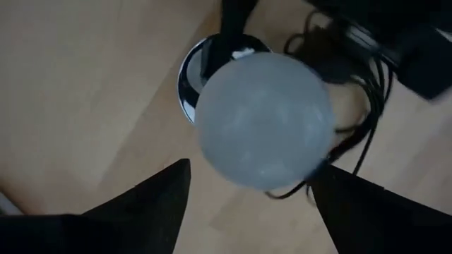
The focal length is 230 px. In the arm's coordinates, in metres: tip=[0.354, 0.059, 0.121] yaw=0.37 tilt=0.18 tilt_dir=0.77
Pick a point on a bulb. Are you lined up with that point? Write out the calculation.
Bulb: pixel (265, 120)
Going straight down, the gripper lands at: (249, 167)
Offset right in the picture: about 0.002 m
Offset up in the picture: about 0.026 m
Picture right, in the arm's axes = (cos(yaw), sin(yaw)) = (cos(0.37), sin(0.37)) = (0.932, 0.362)
Picture up, in the arm's axes = (-sin(yaw), cos(yaw)) = (-0.362, 0.932)
Move = offset right * picture right + offset up * picture up = 0.002 * (0.932, 0.362) + 0.026 * (-0.362, 0.932) = (-0.008, 0.025) m
Target = tip + move = (0.354, 0.059) + (-0.008, 0.025) = (0.346, 0.084) m
Distance to move = sqrt((-0.008)^2 + 0.025^2) = 0.026 m
Lined up (within 0.02 m)? 0.026 >= 0.02, so no
